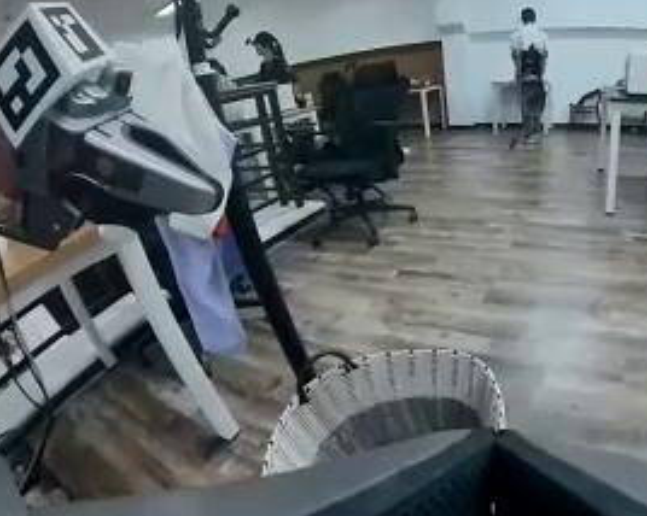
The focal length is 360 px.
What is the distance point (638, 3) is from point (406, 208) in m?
4.206

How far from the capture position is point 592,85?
3.618 m

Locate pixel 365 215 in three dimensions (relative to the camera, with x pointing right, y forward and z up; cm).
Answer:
(25.2, 230.2, 26.2)

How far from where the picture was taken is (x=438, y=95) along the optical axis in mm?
5146

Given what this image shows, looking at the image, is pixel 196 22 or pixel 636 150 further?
pixel 636 150

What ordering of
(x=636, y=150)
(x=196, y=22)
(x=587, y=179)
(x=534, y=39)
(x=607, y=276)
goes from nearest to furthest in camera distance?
(x=196, y=22) → (x=607, y=276) → (x=587, y=179) → (x=636, y=150) → (x=534, y=39)

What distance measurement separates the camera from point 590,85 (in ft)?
11.944

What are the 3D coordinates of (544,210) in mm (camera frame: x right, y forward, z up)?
(1362, 2001, 317)

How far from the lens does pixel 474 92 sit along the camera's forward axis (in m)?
4.776

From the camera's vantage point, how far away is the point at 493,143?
3.964 metres

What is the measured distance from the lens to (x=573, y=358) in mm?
962

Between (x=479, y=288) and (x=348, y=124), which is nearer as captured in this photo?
(x=479, y=288)

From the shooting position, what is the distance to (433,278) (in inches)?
65.81

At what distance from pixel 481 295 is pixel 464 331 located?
247 mm

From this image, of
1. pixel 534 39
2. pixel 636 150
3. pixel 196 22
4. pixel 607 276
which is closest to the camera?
pixel 196 22

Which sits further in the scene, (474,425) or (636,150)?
(636,150)

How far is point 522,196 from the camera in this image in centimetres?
228.7

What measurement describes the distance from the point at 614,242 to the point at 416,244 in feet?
3.654

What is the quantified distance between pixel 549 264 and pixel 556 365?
0.681m

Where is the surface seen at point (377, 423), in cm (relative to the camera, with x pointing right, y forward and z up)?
(9.9, 77.4, -36.3)

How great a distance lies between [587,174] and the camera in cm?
242.0

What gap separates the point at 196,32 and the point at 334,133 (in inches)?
95.04

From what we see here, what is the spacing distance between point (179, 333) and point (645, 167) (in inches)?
138.21
